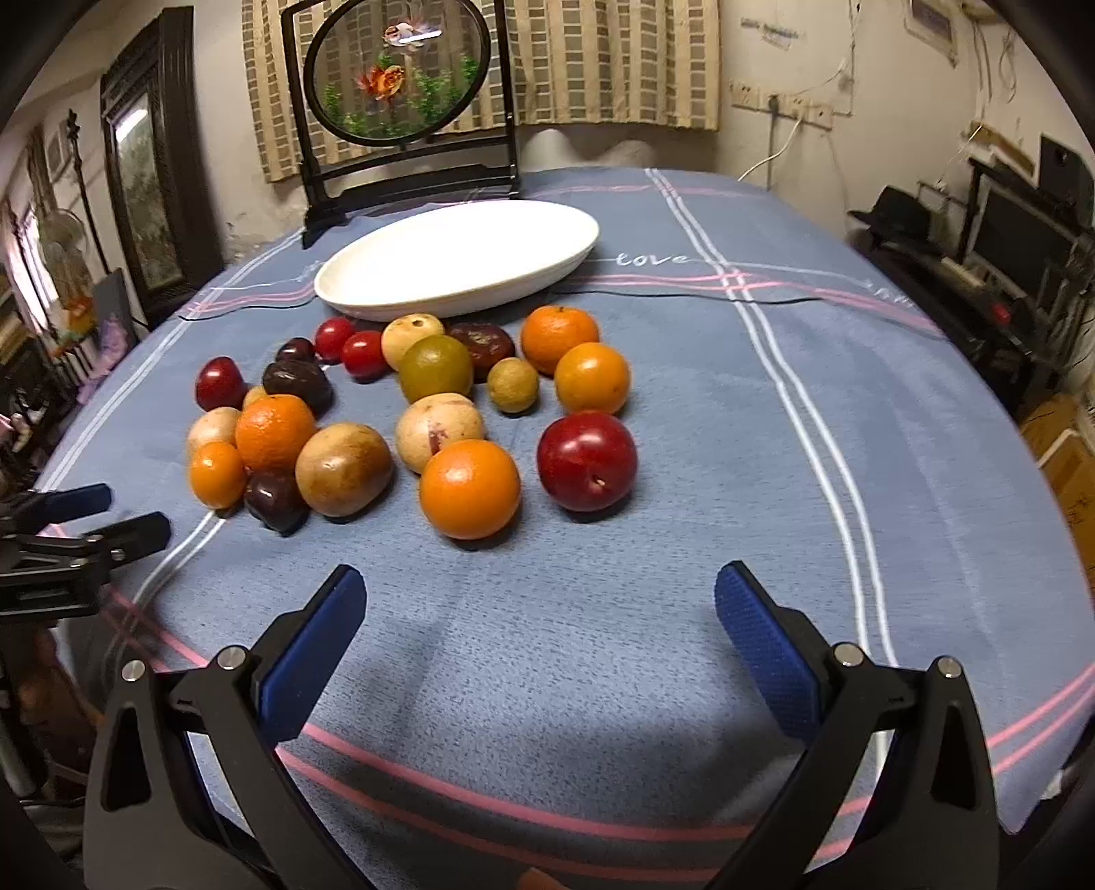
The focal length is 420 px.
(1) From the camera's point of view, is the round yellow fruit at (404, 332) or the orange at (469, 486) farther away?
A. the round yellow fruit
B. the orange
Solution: A. the round yellow fruit
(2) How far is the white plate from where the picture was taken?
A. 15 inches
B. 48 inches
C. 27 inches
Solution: A. 15 inches
